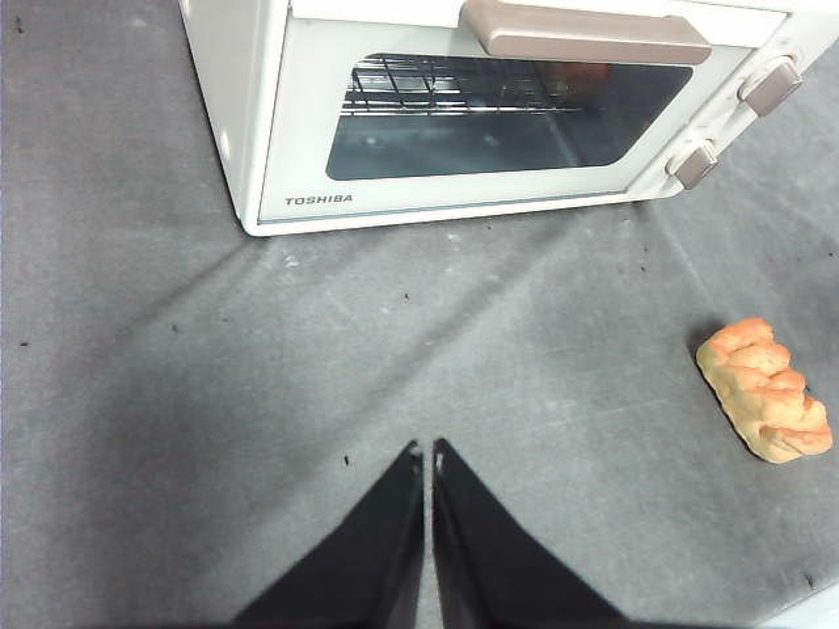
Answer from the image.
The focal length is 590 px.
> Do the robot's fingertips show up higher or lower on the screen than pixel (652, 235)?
Lower
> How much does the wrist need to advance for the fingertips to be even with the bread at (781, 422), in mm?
246 mm
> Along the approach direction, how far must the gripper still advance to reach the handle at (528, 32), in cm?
16.4 cm
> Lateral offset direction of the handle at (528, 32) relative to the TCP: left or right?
Right
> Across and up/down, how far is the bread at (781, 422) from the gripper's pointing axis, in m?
Right 0.243 m, down 0.143 m
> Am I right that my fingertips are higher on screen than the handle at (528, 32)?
No
